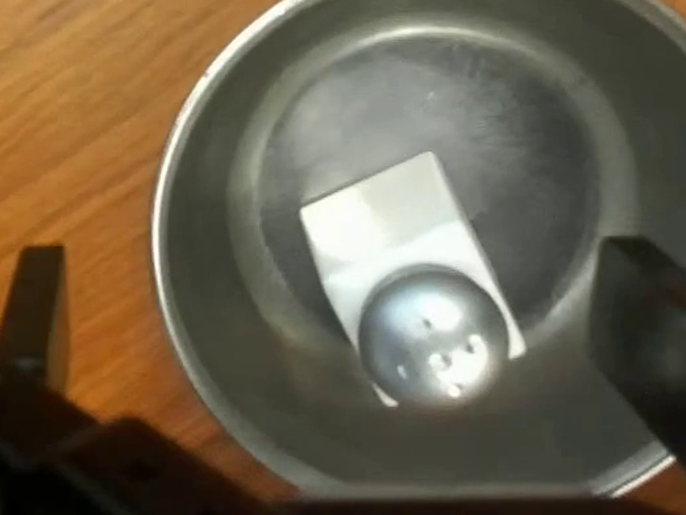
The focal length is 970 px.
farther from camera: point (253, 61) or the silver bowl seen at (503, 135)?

The silver bowl seen at (503, 135) lies farther out.

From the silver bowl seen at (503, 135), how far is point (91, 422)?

Straight line: 15.8 cm.

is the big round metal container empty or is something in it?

not empty, something's in it

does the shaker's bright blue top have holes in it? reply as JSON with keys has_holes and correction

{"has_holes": true, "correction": "the top is silver, not bright blue"}

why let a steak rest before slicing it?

Resting helps the meat hold on to its juices when it's cut.

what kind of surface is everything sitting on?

a brown wooden surface

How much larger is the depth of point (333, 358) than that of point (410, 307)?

Around 5.1 cm deeper.

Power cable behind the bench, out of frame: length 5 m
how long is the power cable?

The power cable is 5 m long.

